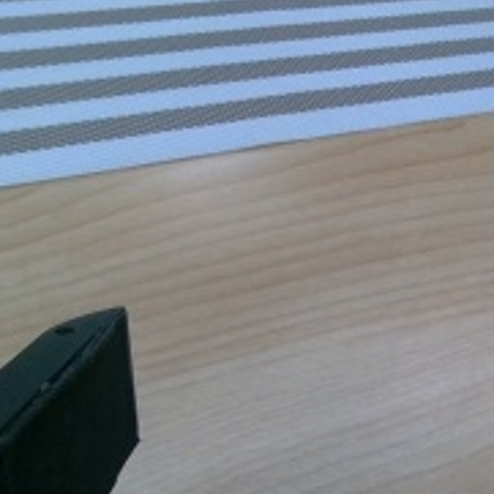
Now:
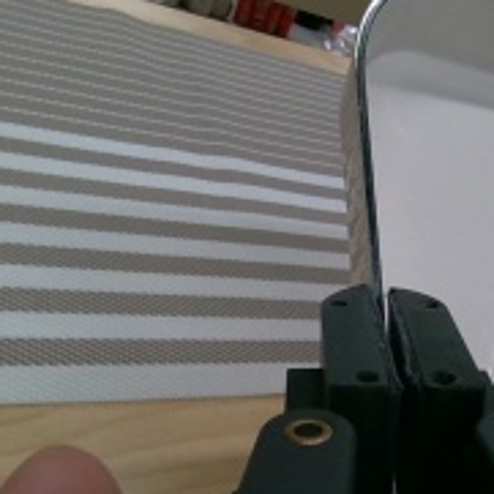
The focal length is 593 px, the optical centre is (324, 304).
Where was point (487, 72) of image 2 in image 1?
out of view
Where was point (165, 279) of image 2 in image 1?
[141, 60]
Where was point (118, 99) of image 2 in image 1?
out of view
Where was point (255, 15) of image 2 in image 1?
out of view
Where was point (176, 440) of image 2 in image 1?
[166, 197]
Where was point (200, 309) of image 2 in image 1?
[182, 81]
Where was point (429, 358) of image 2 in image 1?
on the gripper
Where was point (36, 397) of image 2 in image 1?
[24, 178]
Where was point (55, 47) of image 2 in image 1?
out of view
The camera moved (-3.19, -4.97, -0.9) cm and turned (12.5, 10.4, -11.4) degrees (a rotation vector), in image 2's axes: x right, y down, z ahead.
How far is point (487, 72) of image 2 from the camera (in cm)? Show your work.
Same point in image 1: out of view, so can't triangulate
Depth by eye ≈ 18.8 cm
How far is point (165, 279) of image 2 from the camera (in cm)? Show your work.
Same point in image 1: (141, 60)
Lens distortion: small
With the camera's turn undone = (141, 60) rotated by (-12.5, -10.4, 11.4) degrees = (74, 149)
Parallax in y = 149 - 279 = -130 px
Pixels from centre = 149 - 304 = -155 px
Depth = (focal length * move down - pixels from centre * move ahead) / parallax = (593 * (-4.97) - (-155) * (-0.9)) / (-130) = (-2947.21 - 139.5) / (-130) = -3086.71 / (-130) = 23.7 cm
